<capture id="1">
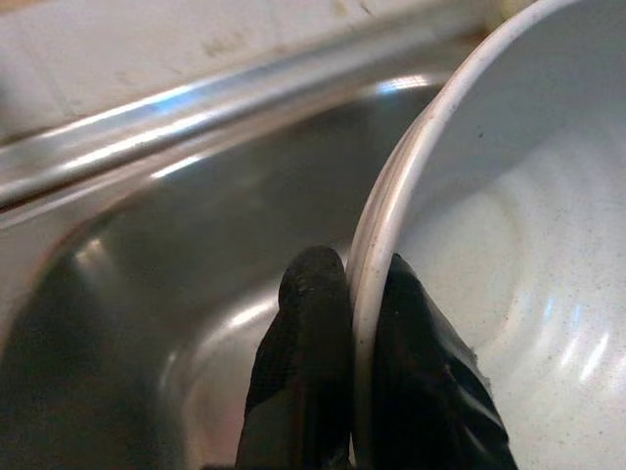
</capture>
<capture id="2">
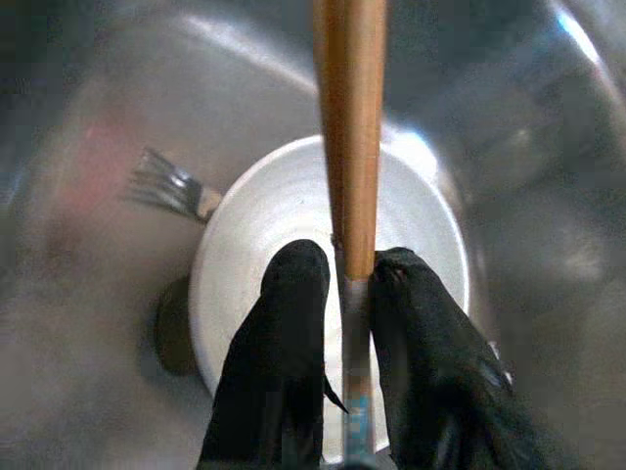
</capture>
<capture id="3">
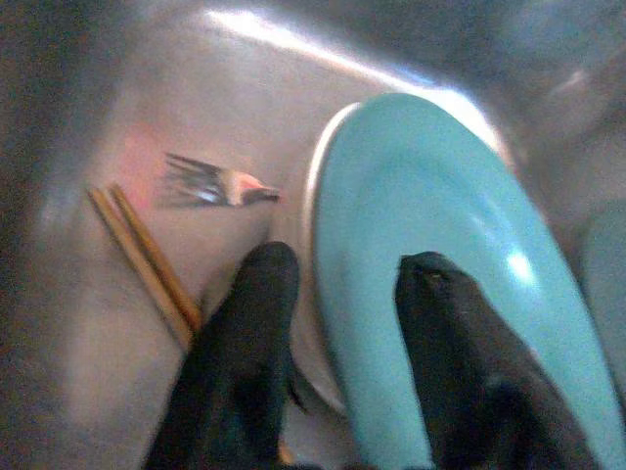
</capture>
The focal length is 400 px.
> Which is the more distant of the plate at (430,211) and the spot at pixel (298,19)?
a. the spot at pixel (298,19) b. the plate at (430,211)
a.
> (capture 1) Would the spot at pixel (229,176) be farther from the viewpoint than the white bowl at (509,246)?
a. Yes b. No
a.
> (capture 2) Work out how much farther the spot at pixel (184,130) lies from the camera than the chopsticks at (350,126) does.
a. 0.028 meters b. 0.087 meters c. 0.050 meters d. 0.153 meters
d.
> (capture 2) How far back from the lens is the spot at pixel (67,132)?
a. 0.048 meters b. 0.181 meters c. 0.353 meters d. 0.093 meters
b.
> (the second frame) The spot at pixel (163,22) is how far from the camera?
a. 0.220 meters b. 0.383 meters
a.
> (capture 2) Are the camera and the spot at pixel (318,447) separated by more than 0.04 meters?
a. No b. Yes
b.
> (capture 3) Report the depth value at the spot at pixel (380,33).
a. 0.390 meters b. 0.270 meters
b.
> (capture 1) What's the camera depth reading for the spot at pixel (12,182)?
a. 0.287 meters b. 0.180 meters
a.
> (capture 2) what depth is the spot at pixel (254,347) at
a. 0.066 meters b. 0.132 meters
a.
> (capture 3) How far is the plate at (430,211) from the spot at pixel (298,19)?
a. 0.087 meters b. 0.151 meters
b.
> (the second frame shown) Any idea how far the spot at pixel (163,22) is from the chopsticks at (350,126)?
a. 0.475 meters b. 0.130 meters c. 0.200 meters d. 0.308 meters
c.
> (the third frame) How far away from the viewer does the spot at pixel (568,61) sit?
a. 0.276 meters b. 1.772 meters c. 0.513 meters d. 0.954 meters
a.
